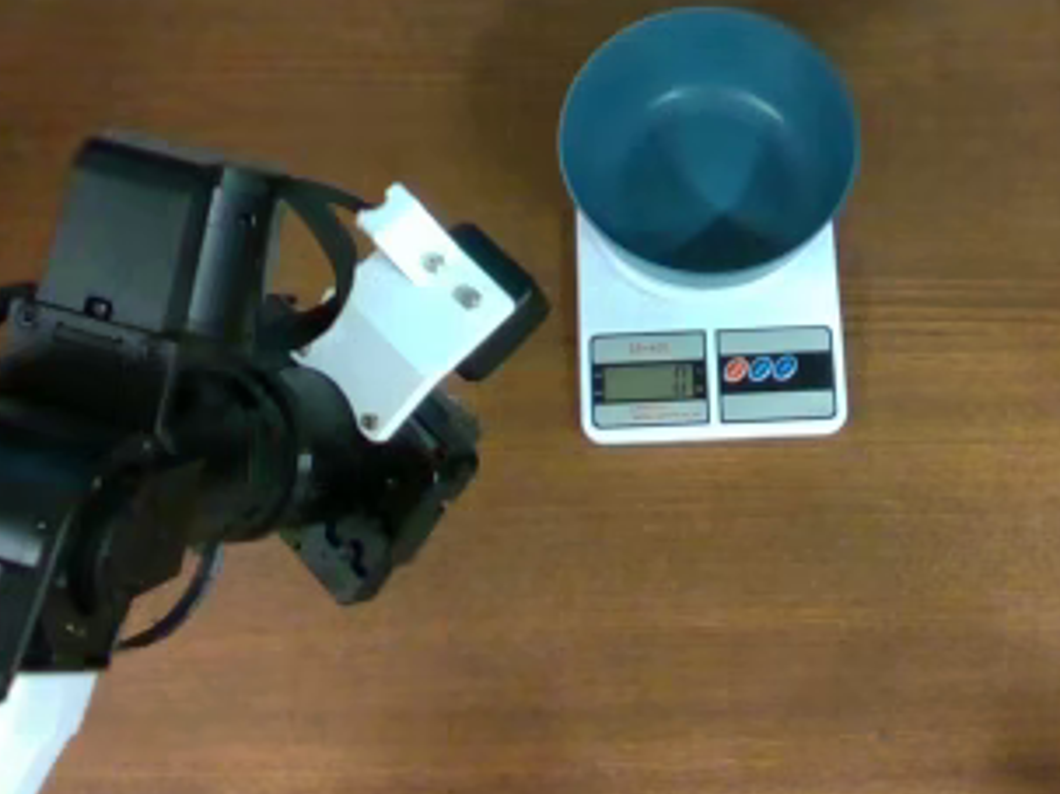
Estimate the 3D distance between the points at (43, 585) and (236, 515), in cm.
11.8
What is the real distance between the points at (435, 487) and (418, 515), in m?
0.013
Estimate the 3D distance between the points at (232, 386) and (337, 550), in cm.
7.5
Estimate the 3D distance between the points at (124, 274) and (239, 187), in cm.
4.3
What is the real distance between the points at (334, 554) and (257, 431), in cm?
7.2
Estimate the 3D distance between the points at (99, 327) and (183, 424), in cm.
4.6
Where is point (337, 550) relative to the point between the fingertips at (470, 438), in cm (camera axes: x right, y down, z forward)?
-3.5, 2.9, -9.5
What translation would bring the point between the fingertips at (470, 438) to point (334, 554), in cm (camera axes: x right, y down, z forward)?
-3.6, 3.1, -9.4
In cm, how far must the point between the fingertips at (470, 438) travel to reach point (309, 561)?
10.6
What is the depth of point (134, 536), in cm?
42.0
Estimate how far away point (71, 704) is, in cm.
41.9
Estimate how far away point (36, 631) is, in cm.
39.1
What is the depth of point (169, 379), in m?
0.452
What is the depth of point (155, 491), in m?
0.426
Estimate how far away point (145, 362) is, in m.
0.451
